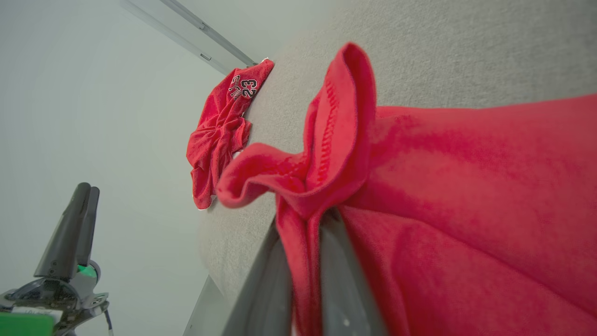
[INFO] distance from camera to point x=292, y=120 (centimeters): 32
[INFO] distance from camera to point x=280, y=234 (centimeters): 8
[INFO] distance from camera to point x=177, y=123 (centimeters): 84
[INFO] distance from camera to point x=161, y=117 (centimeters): 81
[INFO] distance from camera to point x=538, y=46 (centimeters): 13
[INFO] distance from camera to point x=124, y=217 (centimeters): 77
